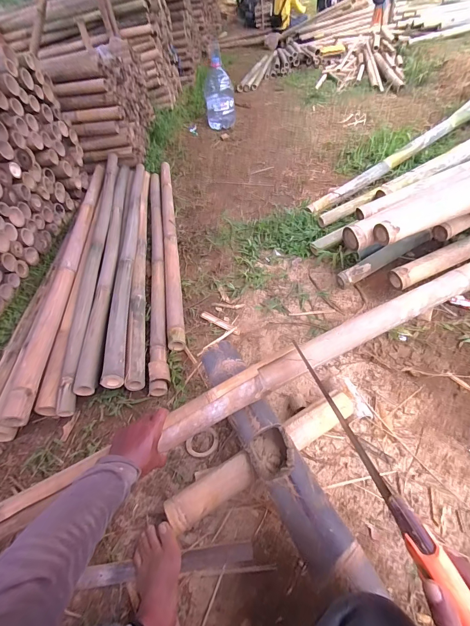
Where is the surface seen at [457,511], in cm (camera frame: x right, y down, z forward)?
(47.9, 42.7, 65.9)

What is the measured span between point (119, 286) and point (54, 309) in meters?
0.243

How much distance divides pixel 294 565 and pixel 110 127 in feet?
8.059

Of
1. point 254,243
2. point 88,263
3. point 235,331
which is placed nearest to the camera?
point 235,331

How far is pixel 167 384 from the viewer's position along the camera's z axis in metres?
0.912

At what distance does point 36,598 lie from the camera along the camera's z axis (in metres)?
0.275

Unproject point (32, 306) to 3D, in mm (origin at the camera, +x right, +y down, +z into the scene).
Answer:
(-779, -25, 1177)

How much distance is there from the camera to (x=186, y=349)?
1015 mm

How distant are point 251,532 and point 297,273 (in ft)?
3.060

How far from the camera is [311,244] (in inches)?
53.42

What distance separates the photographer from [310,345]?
0.675 m

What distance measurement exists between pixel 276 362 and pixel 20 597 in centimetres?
50.5

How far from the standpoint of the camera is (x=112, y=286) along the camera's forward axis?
1.171m

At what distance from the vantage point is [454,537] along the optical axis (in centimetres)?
62.6

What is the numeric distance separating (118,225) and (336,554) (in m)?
1.494

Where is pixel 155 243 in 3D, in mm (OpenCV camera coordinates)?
(-381, -336, 1468)

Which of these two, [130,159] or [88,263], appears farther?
[130,159]

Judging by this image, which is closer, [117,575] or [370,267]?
[117,575]

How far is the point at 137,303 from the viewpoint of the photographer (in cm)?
111.6

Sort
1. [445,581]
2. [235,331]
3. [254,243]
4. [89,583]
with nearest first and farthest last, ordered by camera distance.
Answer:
[445,581], [89,583], [235,331], [254,243]

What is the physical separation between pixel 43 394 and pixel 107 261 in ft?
2.003

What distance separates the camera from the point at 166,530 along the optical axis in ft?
2.039

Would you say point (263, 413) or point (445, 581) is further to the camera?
point (263, 413)
